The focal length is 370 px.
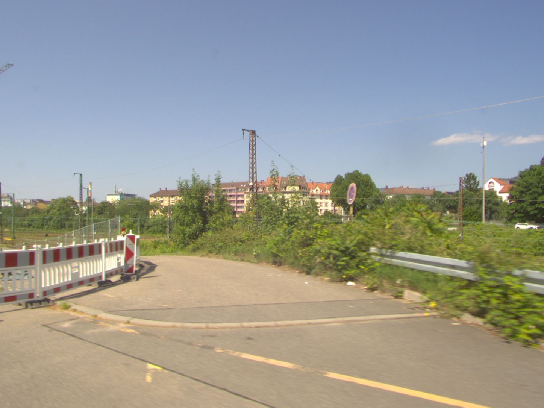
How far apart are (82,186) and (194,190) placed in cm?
5466

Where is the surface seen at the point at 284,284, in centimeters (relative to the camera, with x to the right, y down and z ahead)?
(29, 185, 877)

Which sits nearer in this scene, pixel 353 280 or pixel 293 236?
pixel 353 280

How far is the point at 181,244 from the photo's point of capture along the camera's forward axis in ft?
76.5

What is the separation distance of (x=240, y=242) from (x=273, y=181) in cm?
331

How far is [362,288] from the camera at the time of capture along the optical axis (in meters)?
8.28

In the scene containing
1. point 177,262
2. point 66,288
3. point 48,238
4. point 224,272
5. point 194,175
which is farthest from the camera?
point 48,238

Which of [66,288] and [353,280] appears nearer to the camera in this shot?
[66,288]

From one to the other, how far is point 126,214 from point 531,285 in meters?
34.6

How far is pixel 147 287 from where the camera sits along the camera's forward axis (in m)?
8.29

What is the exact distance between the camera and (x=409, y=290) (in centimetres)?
727

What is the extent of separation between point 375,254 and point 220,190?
674 inches

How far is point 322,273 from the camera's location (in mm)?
10234

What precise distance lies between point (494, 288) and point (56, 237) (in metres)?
36.8

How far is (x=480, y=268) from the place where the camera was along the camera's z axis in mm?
5809

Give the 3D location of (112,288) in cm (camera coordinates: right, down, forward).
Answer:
(-365, 186, 818)

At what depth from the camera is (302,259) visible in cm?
1080

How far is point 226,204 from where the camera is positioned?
80.3ft

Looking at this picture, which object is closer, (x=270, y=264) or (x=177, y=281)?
(x=177, y=281)

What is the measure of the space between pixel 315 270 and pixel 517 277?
17.5 ft

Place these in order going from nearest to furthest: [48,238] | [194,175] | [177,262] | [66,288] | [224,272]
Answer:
[66,288] → [224,272] → [177,262] → [194,175] → [48,238]

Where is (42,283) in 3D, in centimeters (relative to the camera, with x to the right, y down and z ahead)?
(-576, 191, 884)

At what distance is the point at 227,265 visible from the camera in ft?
43.0
